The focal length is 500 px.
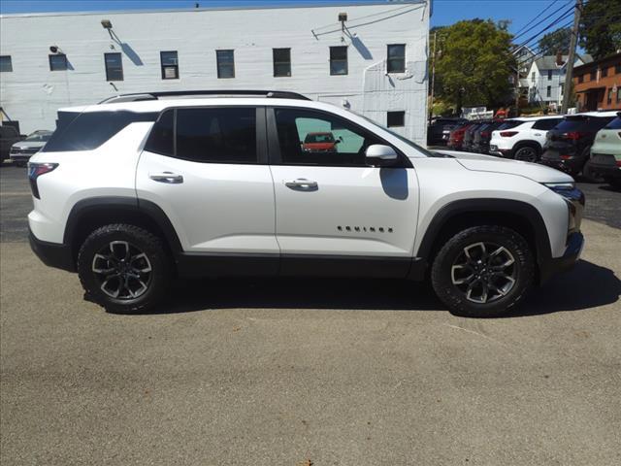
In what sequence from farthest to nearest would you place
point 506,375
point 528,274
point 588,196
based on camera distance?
point 588,196 > point 528,274 > point 506,375

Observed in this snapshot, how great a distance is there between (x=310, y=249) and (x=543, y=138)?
1268cm

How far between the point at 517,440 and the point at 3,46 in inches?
1234

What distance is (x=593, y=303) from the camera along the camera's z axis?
4.39 metres

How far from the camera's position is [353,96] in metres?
25.5

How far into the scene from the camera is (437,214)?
12.8 ft

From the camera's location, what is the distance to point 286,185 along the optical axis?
3969 mm

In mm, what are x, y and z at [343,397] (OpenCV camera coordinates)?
(195, 987, 3016)

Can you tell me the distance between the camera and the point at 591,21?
199 feet

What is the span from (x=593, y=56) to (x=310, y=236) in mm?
83796

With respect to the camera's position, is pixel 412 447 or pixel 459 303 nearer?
pixel 412 447

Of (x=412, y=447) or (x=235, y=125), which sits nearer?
(x=412, y=447)

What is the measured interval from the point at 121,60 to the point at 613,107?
128 feet

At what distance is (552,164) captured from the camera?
40.4 feet

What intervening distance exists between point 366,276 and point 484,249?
0.96m

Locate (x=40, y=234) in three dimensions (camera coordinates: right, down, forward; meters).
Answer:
(-2.33, 0.01, 4.34)

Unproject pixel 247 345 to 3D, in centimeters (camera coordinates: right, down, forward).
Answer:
(-47, 83, 374)

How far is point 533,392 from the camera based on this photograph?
9.89 ft

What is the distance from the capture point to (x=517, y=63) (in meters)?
71.4

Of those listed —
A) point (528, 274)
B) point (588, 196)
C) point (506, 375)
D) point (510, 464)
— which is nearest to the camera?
point (510, 464)

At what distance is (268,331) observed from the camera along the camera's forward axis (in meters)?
3.96

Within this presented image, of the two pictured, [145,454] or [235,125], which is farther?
[235,125]

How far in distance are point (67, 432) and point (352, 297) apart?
8.56 feet
